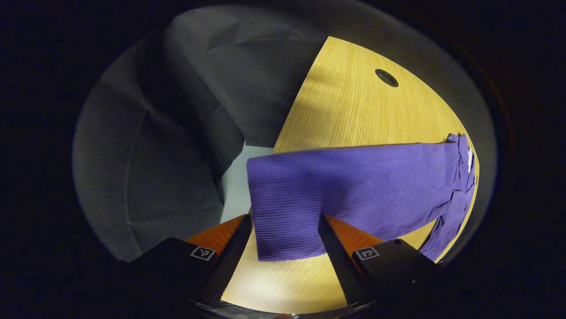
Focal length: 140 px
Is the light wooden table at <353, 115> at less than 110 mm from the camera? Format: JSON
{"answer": false}
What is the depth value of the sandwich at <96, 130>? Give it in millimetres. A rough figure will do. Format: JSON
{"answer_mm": null}
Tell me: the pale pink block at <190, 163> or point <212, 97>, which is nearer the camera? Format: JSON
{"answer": null}
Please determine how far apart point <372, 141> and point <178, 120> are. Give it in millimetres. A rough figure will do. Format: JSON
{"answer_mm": 484}
